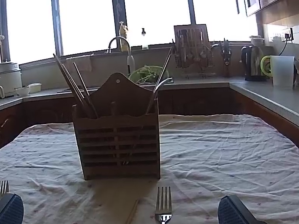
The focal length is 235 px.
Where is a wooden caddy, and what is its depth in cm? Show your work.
Pixel: (118, 142)
Endpoints: (114, 74), (117, 177)
Apparent size = sqrt((117 - 114)**2 + (177 - 74)**2) = 103 px
Actual size ~ 19.4 cm
Distance = focal length * actual size / apparent size = 235 * 19.4 / 103 = 44.3 cm
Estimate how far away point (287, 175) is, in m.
0.327
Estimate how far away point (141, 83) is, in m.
1.657
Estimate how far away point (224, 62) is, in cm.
160.5
